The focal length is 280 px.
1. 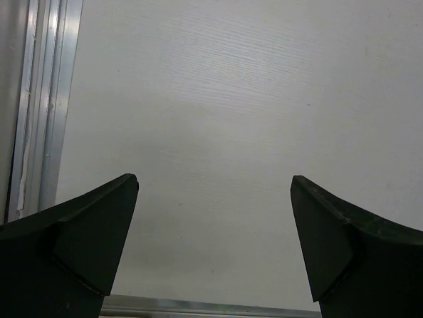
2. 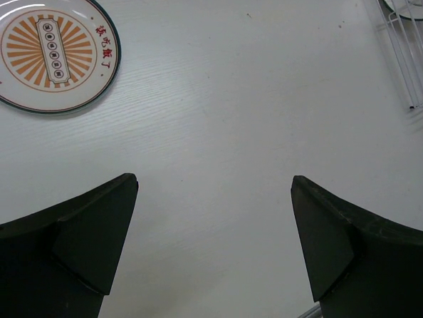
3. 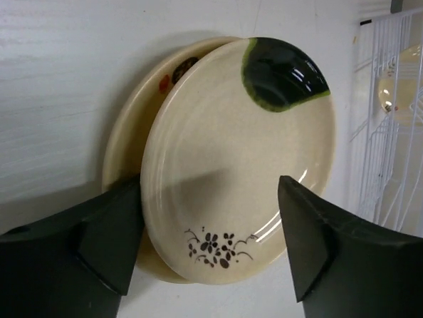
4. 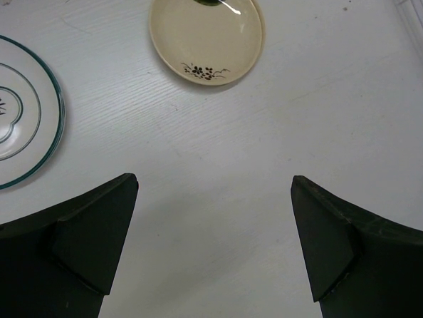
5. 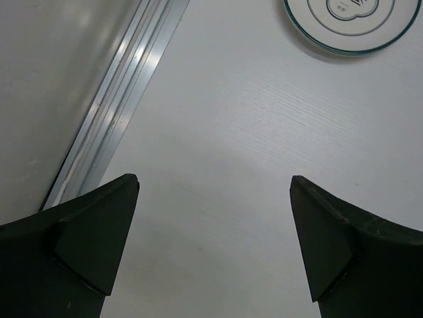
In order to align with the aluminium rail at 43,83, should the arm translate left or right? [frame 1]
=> Left for the aluminium rail at 43,83.
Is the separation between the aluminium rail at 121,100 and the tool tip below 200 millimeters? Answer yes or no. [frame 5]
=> no
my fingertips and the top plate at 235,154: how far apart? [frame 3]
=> 33 millimeters, roughly.
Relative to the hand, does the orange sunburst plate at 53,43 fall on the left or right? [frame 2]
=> The orange sunburst plate at 53,43? left.
